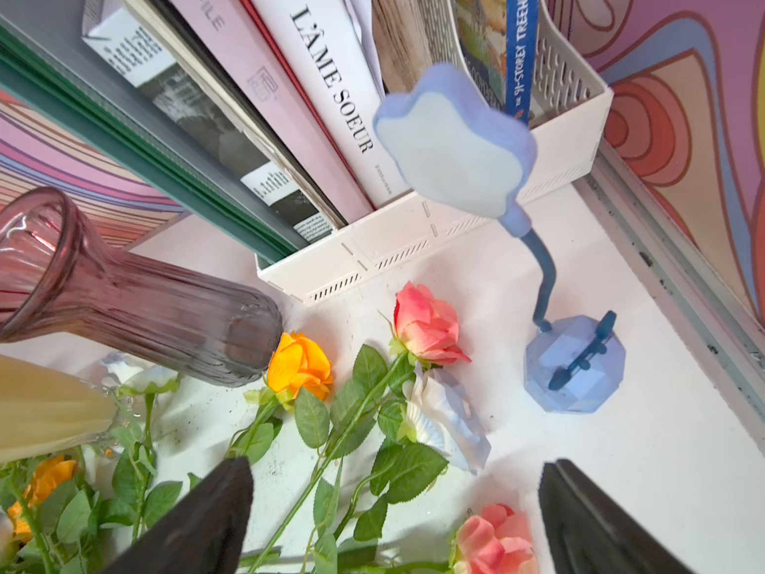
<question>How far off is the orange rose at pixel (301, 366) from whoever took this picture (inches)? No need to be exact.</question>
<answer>Approximately 12 in</answer>
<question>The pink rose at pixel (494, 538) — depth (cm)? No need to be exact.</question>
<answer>Approximately 22 cm</answer>
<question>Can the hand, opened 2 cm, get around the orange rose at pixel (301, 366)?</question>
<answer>No</answer>
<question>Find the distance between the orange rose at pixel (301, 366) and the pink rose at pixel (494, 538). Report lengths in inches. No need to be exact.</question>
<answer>Approximately 8 in</answer>
